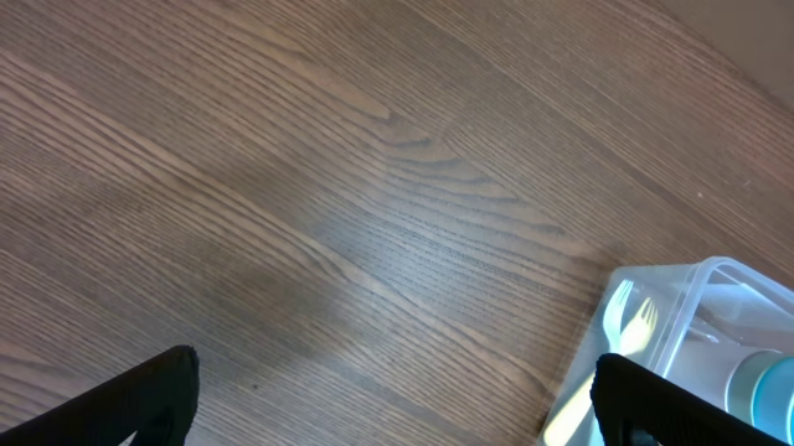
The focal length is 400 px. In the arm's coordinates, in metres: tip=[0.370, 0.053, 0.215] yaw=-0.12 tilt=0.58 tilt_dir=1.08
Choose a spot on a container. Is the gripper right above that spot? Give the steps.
Container: at (723, 317)
Spot straight below the gripper: (329, 290)
Offset right in the image ~ 0.353 m
Offset up in the image ~ -0.026 m
Image right, in the arm's axes = (cos(yaw), sin(yaw)) = (cos(-0.12), sin(-0.12)) = (0.993, -0.120)
Image up, in the arm's axes = (-sin(yaw), cos(yaw)) = (0.120, 0.993)
Move = offset right * image right + offset up * image up = 0.353 * (0.993, -0.120) + (-0.026) * (0.120, 0.993) = (0.347, -0.068) m
Target = tip + move = (0.370, 0.053) + (0.347, -0.068) = (0.717, -0.015) m
Distance to move = sqrt(0.347**2 + (-0.068)**2) = 0.354 m
Lined up (within 0.02 m)? 0.354 >= 0.02, so no
